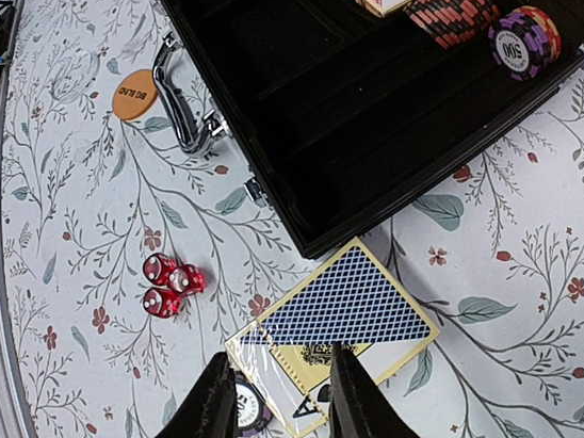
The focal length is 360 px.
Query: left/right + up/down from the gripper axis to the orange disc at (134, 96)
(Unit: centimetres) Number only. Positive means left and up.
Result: [+11.9, +3.1]
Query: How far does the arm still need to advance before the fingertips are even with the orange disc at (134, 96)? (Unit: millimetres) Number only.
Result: 222
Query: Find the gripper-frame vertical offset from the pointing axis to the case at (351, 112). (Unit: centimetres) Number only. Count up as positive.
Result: +3.8
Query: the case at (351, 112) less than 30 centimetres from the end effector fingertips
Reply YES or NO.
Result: YES
